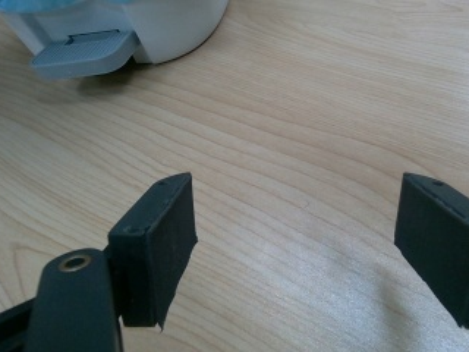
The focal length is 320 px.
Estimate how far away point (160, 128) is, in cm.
19.8
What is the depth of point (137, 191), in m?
0.169
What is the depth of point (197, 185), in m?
0.166
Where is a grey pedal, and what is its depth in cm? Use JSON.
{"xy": [93, 55], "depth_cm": 20.5}
